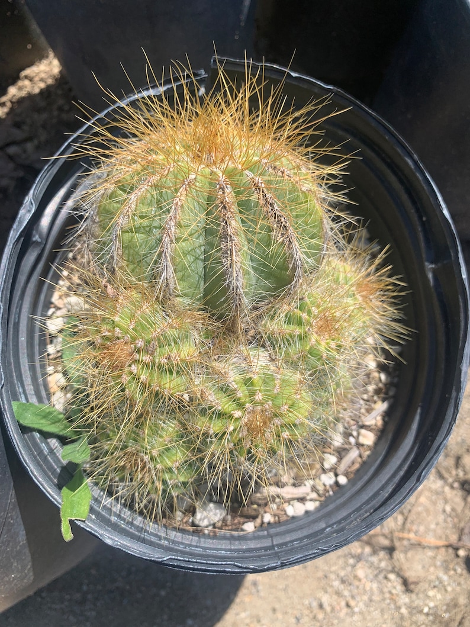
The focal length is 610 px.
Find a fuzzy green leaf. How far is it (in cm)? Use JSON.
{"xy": [74, 502], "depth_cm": 28.3}
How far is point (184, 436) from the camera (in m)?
0.292
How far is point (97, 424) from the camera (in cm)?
30.3
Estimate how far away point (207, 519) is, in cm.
32.8
